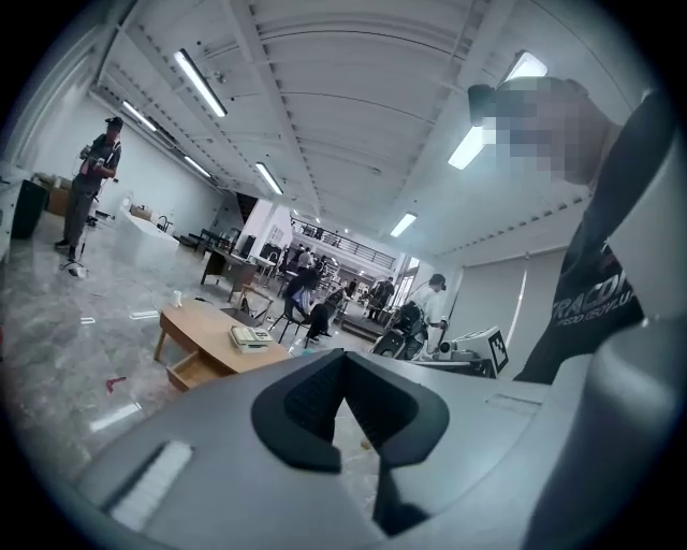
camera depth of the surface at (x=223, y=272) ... 277 centimetres
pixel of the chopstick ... No chopstick in view
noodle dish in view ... NO
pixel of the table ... (x=204, y=324)
